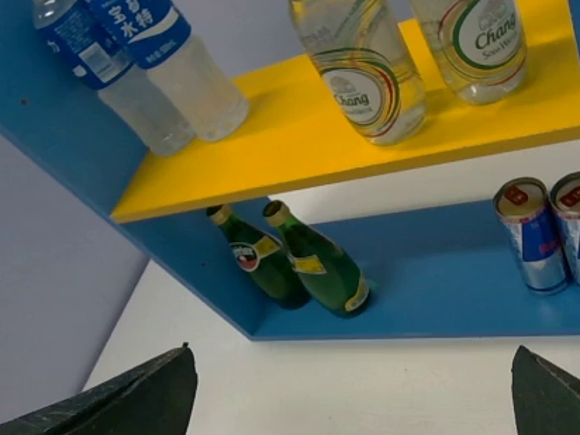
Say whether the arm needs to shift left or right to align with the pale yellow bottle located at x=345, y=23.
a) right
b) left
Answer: b) left
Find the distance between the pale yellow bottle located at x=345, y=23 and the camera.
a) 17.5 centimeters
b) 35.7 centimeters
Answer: b) 35.7 centimeters
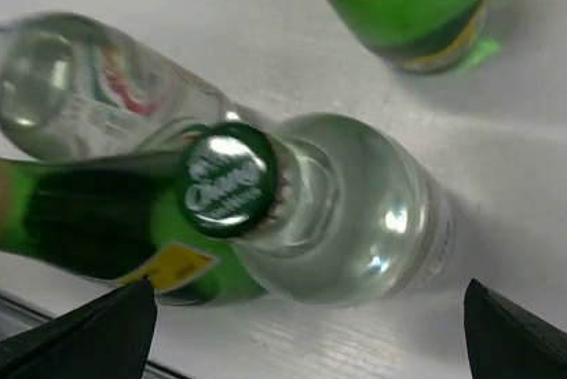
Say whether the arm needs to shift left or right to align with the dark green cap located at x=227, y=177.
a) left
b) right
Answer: a) left
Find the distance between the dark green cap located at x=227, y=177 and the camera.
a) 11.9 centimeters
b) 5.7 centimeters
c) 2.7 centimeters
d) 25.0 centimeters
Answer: a) 11.9 centimeters
